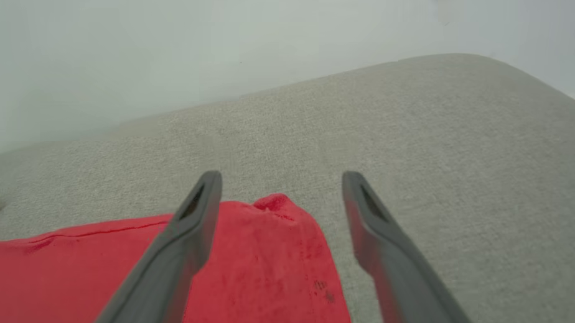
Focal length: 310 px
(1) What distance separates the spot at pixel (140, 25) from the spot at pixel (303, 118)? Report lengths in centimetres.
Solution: 34.3 centimetres
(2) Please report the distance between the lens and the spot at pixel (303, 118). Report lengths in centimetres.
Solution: 30.7 centimetres
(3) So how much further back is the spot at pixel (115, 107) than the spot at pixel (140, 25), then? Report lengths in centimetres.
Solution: 7.1 centimetres
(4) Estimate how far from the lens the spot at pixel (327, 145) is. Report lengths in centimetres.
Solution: 26.4 centimetres
